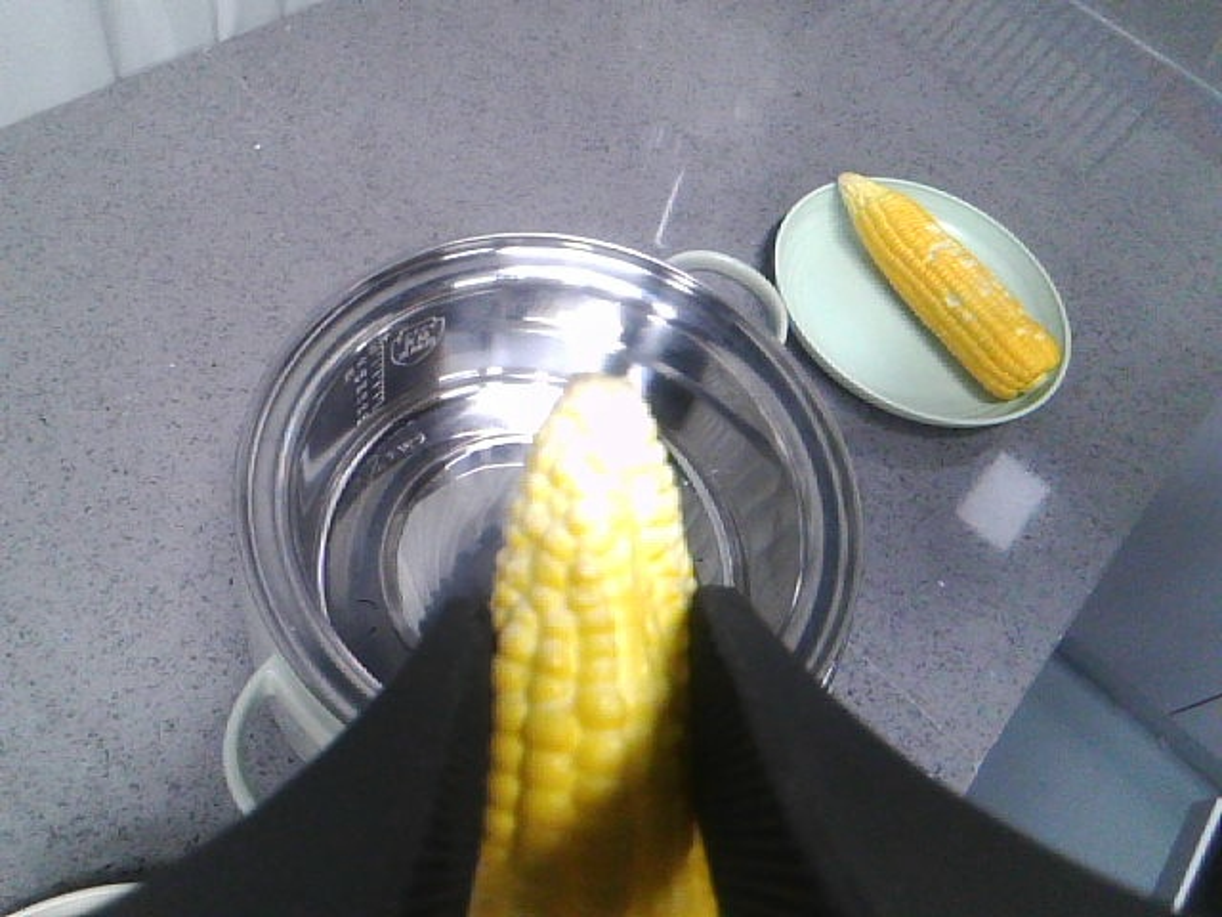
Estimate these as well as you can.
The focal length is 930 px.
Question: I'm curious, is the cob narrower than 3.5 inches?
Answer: Yes

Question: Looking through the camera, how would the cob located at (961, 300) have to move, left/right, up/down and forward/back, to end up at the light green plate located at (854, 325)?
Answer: 2.2 inches left, 0.5 inches down, 1.0 inches forward

